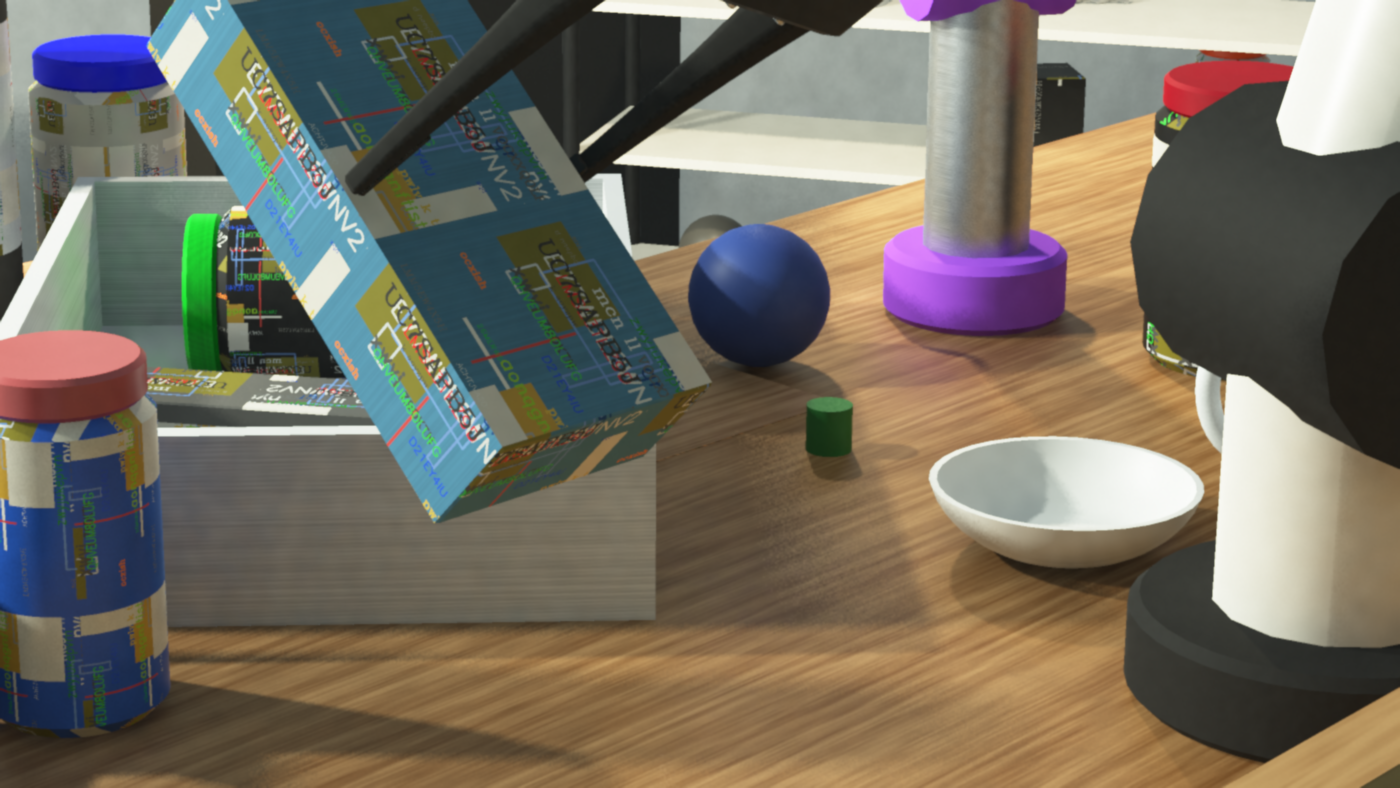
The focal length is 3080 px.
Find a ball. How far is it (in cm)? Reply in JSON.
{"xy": [759, 295], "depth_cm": 140.9}
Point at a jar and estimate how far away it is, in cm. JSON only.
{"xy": [79, 536], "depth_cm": 102.4}
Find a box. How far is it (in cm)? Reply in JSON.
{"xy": [441, 252], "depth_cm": 87.3}
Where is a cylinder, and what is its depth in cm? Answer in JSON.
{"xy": [829, 426], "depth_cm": 132.6}
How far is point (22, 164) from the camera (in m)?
3.892
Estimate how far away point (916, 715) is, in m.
1.076
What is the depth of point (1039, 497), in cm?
126.3
